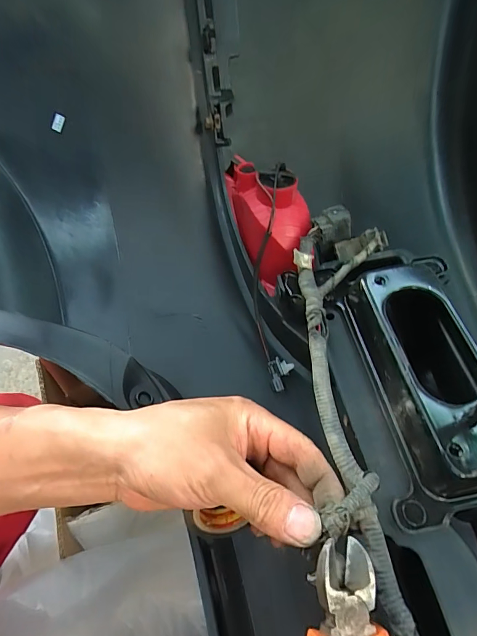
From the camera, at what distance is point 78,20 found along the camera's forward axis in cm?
44.6

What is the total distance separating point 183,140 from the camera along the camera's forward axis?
420 mm

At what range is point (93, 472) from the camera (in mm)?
230

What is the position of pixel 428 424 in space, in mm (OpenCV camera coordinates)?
(126, 71, 246)

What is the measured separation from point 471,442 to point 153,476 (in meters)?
0.199

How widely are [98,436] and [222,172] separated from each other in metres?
0.304

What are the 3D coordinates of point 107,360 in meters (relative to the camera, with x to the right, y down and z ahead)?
(-0.111, 0.036, 0.313)

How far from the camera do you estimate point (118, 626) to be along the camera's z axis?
355 millimetres

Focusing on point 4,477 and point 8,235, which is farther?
point 8,235

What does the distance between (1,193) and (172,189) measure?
17.4 centimetres

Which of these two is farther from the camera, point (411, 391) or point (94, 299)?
point (94, 299)

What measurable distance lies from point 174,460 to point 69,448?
7.2 centimetres

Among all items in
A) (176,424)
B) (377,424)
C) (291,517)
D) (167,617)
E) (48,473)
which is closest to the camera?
(291,517)

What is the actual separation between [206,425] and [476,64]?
411 mm

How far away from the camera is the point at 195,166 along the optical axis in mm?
421

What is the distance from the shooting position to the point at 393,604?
0.213 meters

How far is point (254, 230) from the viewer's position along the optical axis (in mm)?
384

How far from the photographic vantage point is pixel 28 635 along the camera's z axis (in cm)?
34.6

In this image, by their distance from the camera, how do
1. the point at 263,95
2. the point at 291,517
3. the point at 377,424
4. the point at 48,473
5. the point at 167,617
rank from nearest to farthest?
1. the point at 291,517
2. the point at 48,473
3. the point at 377,424
4. the point at 167,617
5. the point at 263,95

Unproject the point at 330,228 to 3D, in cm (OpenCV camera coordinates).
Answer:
(8.6, -8.5, 34.9)

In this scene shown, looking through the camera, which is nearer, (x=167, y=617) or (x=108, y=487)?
(x=108, y=487)

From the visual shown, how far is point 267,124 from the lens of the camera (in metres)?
0.464

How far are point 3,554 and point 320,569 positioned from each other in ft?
1.201
